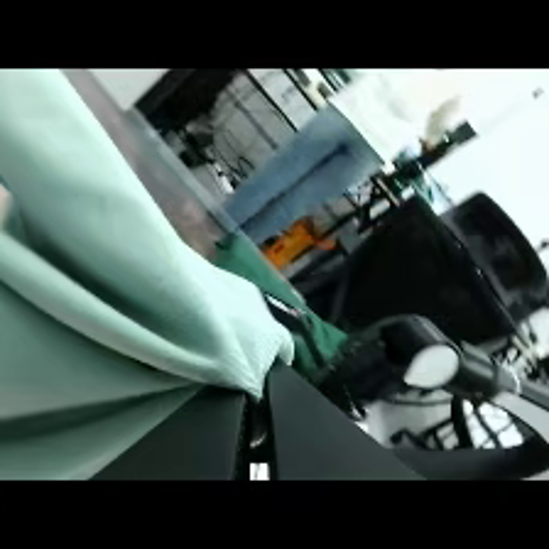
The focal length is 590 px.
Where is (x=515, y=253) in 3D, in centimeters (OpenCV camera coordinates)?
(71.7, -8.3, 162.0)

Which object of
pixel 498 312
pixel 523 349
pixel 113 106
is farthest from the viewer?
pixel 523 349

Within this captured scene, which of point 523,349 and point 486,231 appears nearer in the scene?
point 486,231

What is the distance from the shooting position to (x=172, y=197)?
106.1 centimetres

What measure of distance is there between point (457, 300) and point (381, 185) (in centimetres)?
101.9

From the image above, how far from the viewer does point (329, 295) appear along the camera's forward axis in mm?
1879

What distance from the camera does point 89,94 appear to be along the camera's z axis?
102.9 centimetres

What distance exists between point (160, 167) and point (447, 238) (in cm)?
90.8

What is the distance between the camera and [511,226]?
1.578 metres

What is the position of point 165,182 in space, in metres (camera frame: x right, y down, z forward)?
(-0.164, -0.184, 1.070)

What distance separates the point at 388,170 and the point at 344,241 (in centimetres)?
77.8

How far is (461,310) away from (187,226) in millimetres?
979

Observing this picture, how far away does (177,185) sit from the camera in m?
1.100

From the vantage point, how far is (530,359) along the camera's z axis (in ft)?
9.747

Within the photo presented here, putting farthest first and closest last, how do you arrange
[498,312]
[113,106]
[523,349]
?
[523,349] > [498,312] > [113,106]

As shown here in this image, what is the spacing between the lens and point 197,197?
113.3 cm

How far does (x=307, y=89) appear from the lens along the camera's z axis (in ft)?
8.197

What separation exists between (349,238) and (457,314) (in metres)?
0.527

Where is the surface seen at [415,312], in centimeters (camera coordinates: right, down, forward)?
(48.1, 8.6, 177.2)

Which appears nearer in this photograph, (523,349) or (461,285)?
(461,285)

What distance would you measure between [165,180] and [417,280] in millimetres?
936

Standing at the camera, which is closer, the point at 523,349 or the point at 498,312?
the point at 498,312

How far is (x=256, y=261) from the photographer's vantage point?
3.514ft
